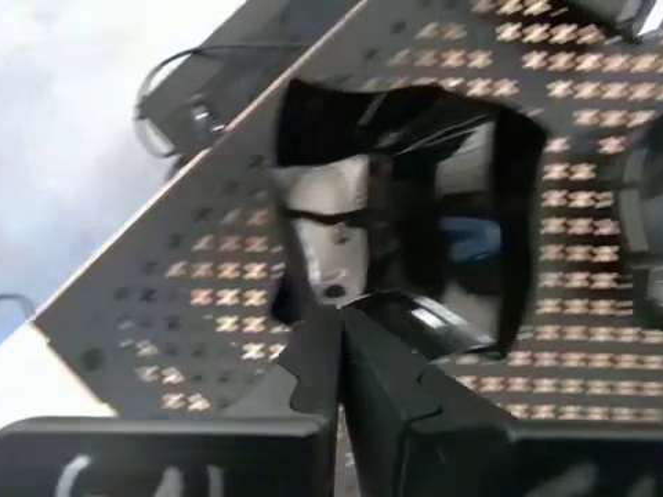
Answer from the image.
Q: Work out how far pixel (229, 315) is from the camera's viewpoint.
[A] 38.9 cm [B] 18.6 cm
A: B
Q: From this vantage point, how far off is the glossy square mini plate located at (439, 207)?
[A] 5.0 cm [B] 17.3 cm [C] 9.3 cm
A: B
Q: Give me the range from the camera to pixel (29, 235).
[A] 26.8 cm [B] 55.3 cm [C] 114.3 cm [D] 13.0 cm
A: C
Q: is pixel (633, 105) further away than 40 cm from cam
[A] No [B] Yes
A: A
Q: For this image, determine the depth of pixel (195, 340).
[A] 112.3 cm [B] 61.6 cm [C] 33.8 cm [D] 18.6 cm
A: D
